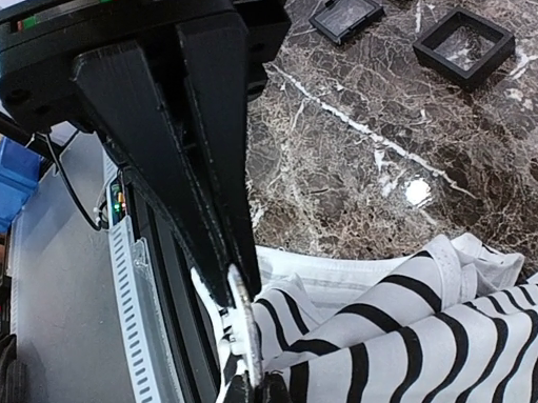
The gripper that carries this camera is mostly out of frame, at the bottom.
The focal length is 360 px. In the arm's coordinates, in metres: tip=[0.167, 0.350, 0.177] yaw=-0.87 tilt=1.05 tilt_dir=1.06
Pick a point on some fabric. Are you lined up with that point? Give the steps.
Fabric: at (445, 360)
Going straight down, the gripper lands at: (382, 381)
Offset right in the image ≈ 0.050 m
Offset up in the image ≈ 0.005 m
Image right, in the arm's axes = (cos(yaw), sin(yaw)) = (cos(-0.87), sin(-0.87)) = (0.645, -0.764)
Image up, in the arm's axes = (-sin(yaw), cos(yaw)) = (0.764, 0.645)
Move = offset right · image right + offset up · image up = 0.050 · (0.645, -0.764) + 0.005 · (0.764, 0.645) = (0.036, -0.035) m
Goal = tip + move = (0.167, 0.350) + (0.036, -0.035) = (0.203, 0.315) m
Length of the move = √(0.036² + (-0.035)²) = 0.050 m
Lined up (within 0.02 m)? 0.050 ≥ 0.02, so no
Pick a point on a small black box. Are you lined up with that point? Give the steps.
Small black box: at (466, 46)
Going straight down, the gripper lands at: (382, 381)
Offset right in the image ≈ 0.133 m
Offset up in the image ≈ 0.258 m
Image right, in the arm's axes = (cos(yaw), sin(yaw)) = (cos(-0.87), sin(-0.87)) = (0.645, -0.764)
Image up, in the arm's axes = (-sin(yaw), cos(yaw)) = (0.764, 0.645)
Move = offset right · image right + offset up · image up = 0.133 · (0.645, -0.764) + 0.258 · (0.764, 0.645) = (0.283, 0.065) m
Goal = tip + move = (0.167, 0.350) + (0.283, 0.065) = (0.450, 0.415) m
Length of the move = √(0.283² + 0.065²) = 0.290 m
Lined up (within 0.02 m)? 0.290 ≥ 0.02, so no
